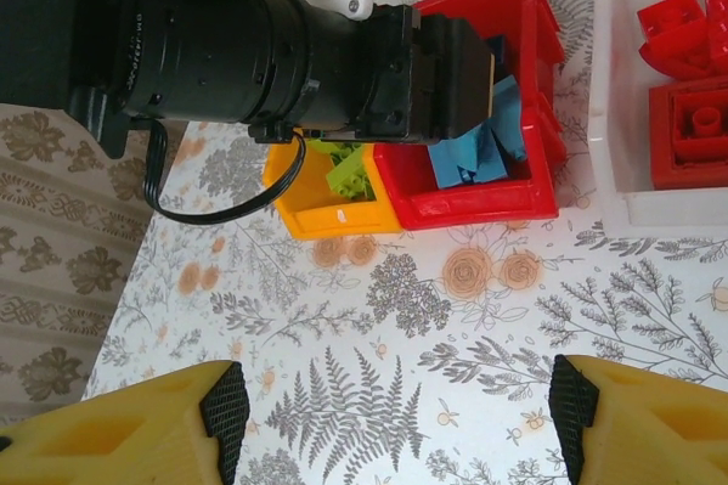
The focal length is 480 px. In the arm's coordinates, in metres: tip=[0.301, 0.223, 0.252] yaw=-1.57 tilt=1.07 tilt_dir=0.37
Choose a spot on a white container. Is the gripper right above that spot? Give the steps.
White container: at (620, 90)
Going straight down, the gripper lands at: (634, 432)
Error right in the image ≈ 0.049 m, after correcting for the viewing angle (in raw pixels, the point is left of the landing spot)
Error up in the image ≈ 0.186 m
Image right, in the arm's axes = (cos(yaw), sin(yaw)) = (cos(-1.57), sin(-1.57)) = (0.001, -1.000)
Image up, in the arm's axes = (-sin(yaw), cos(yaw)) = (1.000, 0.001)
Move = error right · image right + error up · image up = 0.049 · (0.001, -1.000) + 0.186 · (1.000, 0.001) = (0.186, -0.049) m
Target = tip + move = (0.301, 0.223) + (0.186, -0.049) = (0.487, 0.174) m
Length of the move = √(0.186² + (-0.049)²) = 0.192 m
Lined up (within 0.02 m)? 0.192 ≥ 0.02, so no
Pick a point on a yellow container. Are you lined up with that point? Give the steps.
Yellow container: at (328, 212)
Going straight down, the gripper lands at: (634, 432)
Error right in the image ≈ -0.190 m
Error up in the image ≈ 0.178 m
Image right, in the arm's axes = (cos(yaw), sin(yaw)) = (cos(-1.57), sin(-1.57)) = (0.001, -1.000)
Image up, in the arm's axes = (-sin(yaw), cos(yaw)) = (1.000, 0.001)
Move = error right · image right + error up · image up = -0.190 · (0.001, -1.000) + 0.178 · (1.000, 0.001) = (0.178, 0.190) m
Target = tip + move = (0.301, 0.223) + (0.178, 0.190) = (0.479, 0.413) m
Length of the move = √(0.178² + 0.190²) = 0.260 m
Lined up (within 0.02 m)? 0.260 ≥ 0.02, so no
